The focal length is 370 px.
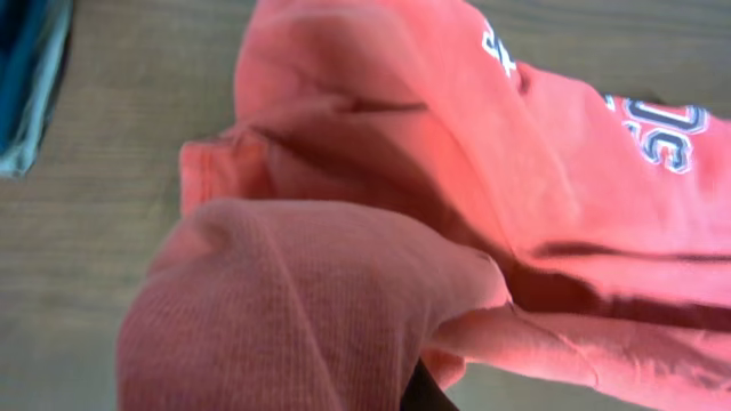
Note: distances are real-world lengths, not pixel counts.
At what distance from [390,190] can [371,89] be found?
0.202ft

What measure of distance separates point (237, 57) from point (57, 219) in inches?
5.67

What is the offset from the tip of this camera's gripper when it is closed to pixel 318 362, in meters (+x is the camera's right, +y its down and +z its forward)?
(-0.008, -0.007, -0.031)

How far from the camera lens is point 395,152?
0.219 metres

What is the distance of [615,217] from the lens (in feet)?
0.805

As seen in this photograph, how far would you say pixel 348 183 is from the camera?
0.705ft

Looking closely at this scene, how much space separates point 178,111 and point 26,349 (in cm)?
15.6

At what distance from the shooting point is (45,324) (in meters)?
0.202

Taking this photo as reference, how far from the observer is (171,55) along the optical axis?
0.237 metres

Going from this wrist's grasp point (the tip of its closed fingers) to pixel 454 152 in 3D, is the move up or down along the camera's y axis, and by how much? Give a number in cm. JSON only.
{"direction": "up", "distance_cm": 6.6}

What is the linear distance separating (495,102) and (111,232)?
0.803 ft

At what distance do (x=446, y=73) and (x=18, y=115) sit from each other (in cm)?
24.1

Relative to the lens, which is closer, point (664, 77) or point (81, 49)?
point (81, 49)

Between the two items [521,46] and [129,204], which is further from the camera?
[521,46]

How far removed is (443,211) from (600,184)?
11.4cm

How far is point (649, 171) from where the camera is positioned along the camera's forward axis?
0.255 metres

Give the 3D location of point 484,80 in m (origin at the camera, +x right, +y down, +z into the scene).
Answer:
(0.073, -0.079, 0.231)

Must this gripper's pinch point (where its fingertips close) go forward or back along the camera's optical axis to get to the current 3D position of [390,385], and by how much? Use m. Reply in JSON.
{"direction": "back", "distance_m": 0.031}

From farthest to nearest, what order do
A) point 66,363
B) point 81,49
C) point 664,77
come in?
point 664,77
point 81,49
point 66,363

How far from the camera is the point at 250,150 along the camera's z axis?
208mm

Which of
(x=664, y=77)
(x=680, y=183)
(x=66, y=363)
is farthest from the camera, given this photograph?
(x=664, y=77)

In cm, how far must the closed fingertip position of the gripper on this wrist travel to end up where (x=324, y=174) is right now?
13.1

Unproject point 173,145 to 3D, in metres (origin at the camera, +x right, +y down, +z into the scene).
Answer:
(-0.121, -0.037, 0.228)

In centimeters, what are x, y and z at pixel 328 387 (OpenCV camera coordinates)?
(-0.7, 3.1, 6.3)

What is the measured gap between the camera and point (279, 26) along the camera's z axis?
0.218m

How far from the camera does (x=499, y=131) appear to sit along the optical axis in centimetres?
23.3
